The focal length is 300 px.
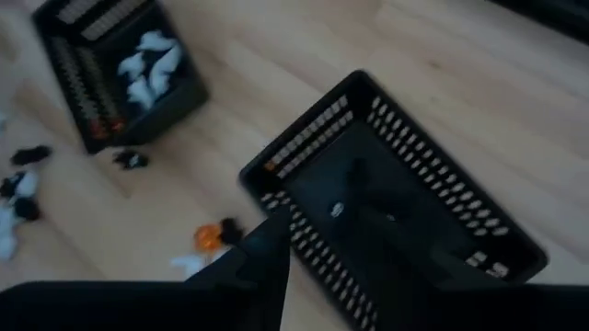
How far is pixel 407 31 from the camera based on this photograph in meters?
0.250

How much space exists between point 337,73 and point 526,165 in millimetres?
159

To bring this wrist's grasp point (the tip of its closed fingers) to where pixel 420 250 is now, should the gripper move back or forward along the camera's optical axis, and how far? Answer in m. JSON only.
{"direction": "back", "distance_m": 0.037}

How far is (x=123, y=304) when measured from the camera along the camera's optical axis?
0.037 meters

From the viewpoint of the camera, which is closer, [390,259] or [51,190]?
[390,259]

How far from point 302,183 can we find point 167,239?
0.442 feet

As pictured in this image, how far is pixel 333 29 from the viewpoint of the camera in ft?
0.867

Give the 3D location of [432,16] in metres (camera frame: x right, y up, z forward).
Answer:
(0.113, 0.124, 0.246)

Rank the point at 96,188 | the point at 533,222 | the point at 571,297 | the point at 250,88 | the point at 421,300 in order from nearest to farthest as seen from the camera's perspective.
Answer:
1. the point at 571,297
2. the point at 421,300
3. the point at 533,222
4. the point at 250,88
5. the point at 96,188

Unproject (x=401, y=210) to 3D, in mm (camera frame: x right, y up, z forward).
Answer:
(81, -33, 230)

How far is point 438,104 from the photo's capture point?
0.776 feet

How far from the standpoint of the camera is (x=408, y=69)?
0.245 meters

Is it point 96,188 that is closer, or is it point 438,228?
point 438,228

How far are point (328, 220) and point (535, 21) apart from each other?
0.719 feet

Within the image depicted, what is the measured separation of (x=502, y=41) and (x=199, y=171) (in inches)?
10.69

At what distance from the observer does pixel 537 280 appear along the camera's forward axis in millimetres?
206

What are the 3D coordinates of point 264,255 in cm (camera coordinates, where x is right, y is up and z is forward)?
(-0.7, -2.1, 7.0)

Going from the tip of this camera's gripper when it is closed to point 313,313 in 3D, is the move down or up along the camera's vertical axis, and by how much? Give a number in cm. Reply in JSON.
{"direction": "down", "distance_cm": 9.7}

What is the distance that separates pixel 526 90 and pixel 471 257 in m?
0.131

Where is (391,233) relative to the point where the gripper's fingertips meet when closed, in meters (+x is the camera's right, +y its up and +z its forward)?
(0.016, 0.000, -0.027)

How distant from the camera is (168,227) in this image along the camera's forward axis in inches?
10.79

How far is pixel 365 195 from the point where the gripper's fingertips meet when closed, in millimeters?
136

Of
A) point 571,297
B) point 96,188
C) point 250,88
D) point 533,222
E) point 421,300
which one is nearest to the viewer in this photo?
point 571,297

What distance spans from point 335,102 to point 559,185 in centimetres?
16.8

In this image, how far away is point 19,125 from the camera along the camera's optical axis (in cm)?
33.2

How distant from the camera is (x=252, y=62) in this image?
27.8cm

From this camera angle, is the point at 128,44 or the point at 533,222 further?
the point at 128,44
